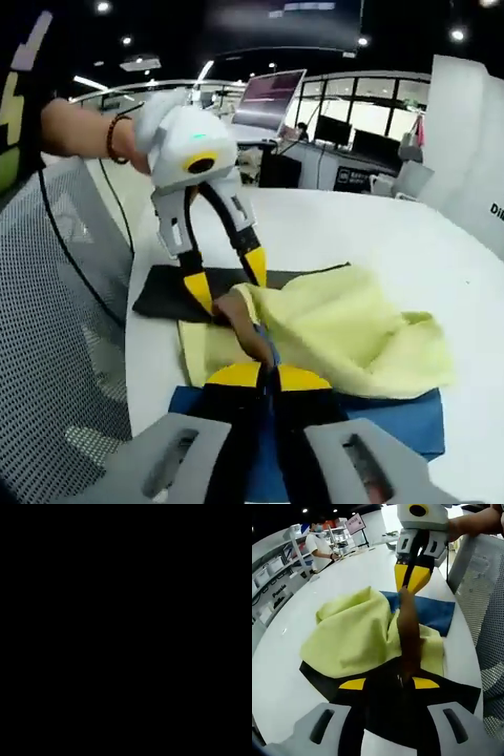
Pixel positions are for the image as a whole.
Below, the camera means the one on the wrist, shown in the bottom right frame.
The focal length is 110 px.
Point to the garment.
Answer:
[355,635]

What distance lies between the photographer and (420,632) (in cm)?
14.7

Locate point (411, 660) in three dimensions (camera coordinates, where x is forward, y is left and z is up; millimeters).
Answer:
(119, -37, -35)

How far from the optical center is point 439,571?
10.96 inches

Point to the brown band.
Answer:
[408,635]

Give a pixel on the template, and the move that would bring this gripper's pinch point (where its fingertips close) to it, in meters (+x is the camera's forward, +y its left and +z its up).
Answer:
[433,611], offset (0.054, -0.089, 0.083)

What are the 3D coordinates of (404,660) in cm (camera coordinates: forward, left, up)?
(12.3, -3.0, -3.5)

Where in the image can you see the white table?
(286, 677)

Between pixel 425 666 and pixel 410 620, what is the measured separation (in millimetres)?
61

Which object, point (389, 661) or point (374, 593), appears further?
point (374, 593)

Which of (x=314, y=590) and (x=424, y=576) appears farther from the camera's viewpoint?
(x=314, y=590)

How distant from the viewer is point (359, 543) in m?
1.741

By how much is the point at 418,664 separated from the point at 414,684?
0.119ft

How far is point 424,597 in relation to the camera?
210mm

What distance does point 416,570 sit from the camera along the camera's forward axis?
122 millimetres

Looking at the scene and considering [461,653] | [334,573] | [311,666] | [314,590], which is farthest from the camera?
[334,573]

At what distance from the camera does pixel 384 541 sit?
2698 millimetres

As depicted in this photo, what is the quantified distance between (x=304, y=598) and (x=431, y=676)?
67.6cm

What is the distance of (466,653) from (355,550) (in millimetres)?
2106

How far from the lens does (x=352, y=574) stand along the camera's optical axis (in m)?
0.472

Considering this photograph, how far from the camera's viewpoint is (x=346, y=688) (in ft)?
0.276
